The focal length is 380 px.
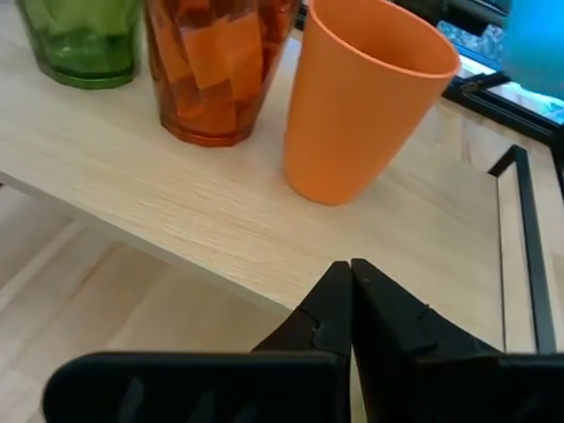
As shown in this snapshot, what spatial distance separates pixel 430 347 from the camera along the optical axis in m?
0.06

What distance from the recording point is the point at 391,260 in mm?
226

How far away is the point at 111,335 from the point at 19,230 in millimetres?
127

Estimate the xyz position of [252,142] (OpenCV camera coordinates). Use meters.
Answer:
(-0.020, -0.047, 0.263)

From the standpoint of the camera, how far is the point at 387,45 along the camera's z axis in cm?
21.2

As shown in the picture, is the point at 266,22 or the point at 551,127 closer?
the point at 266,22

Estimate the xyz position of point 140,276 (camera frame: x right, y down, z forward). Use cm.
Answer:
(-12.1, 5.6, 33.4)

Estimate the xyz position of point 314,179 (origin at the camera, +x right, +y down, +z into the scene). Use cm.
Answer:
(1.9, -1.9, 22.5)

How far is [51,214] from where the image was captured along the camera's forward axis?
352mm

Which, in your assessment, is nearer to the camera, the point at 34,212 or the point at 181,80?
the point at 181,80

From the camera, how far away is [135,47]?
0.837 feet

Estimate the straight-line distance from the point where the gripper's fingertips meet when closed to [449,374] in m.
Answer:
0.07

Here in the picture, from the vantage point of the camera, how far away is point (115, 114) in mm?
247

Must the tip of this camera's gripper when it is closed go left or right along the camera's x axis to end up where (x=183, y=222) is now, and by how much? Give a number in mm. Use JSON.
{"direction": "left", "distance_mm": 70}

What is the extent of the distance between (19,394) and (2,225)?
0.480 ft

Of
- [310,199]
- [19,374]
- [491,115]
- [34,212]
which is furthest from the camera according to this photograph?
[491,115]

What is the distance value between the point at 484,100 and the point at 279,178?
652 millimetres

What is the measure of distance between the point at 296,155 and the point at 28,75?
177 millimetres

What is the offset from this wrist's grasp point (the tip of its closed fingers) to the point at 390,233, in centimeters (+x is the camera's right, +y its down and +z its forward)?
(5.2, -0.6, 13.2)

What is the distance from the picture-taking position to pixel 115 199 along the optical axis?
206 millimetres

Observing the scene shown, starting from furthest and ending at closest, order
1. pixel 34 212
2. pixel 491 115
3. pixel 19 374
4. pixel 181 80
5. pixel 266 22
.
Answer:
pixel 491 115 → pixel 34 212 → pixel 19 374 → pixel 181 80 → pixel 266 22

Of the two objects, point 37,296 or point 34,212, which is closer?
point 37,296

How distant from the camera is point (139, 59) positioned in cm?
26.9

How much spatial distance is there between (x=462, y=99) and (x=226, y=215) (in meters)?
0.66

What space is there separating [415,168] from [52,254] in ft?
1.00

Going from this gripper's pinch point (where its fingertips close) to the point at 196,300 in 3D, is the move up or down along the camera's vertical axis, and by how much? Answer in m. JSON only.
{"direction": "down", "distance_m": 0.056}

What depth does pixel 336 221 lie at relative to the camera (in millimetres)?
235
